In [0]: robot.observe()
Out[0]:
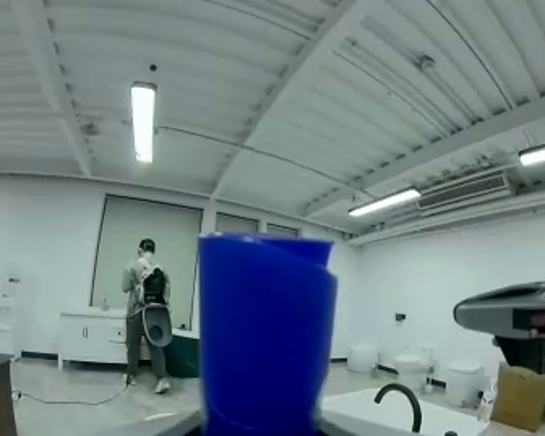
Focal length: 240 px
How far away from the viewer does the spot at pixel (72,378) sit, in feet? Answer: It's roughly 5.8 ft from the lens.
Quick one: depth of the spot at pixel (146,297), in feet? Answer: It's 7.4 ft away.
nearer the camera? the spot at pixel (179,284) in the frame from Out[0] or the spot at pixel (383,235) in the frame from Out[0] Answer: Going with the spot at pixel (179,284) in the frame from Out[0].
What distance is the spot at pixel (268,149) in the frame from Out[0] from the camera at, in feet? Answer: The depth is 9.7 ft.
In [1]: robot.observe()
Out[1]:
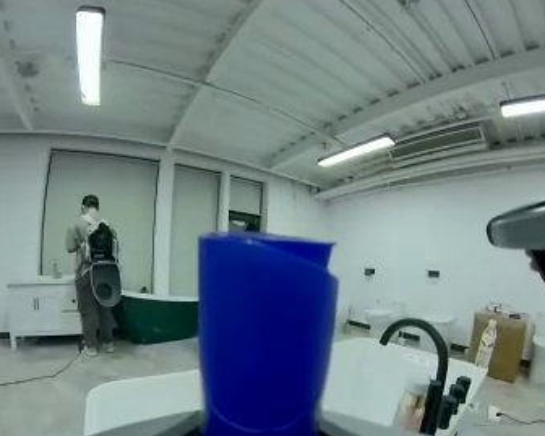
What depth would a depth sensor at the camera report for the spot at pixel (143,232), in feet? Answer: Estimated at 10.5 ft.
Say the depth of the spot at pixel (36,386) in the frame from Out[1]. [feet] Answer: About 3.4 ft from the camera.
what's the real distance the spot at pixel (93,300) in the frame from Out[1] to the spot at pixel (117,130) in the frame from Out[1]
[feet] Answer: Somewhere around 7.3 ft.
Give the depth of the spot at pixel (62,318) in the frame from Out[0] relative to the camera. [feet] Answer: Approximately 7.0 ft.
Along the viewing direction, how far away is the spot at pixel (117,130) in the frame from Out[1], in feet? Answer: Roughly 9.7 ft from the viewpoint.
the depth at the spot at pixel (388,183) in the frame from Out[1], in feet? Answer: 13.4 ft from the camera.
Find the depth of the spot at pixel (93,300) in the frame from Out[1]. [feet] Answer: Roughly 6.4 ft from the viewpoint.
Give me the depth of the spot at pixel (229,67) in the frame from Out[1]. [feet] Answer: It's roughly 7.5 ft from the lens.
